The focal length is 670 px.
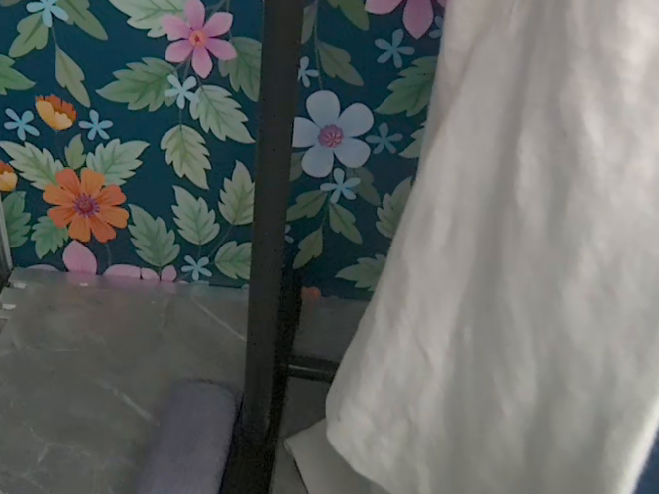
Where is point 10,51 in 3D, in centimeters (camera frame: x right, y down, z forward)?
(-28.9, -16.7, 58.7)

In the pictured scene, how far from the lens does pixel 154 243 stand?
28.10 inches

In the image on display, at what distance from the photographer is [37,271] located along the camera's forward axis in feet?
2.354

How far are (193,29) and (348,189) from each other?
0.698 ft

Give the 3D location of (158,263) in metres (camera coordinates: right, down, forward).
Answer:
(-0.188, 0.015, 0.730)

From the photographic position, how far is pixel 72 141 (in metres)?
0.641

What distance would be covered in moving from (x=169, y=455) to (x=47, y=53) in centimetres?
34.5

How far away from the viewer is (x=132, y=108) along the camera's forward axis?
2.029 ft

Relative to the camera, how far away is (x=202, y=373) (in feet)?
2.099

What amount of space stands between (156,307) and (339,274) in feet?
0.645

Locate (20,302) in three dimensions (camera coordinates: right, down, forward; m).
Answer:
(-0.315, 0.050, 0.683)

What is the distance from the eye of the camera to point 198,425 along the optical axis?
55.5 cm

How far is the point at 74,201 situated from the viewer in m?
0.684

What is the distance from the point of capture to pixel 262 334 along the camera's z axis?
0.468 meters

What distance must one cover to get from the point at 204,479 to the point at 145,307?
0.225m

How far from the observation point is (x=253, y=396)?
509 millimetres
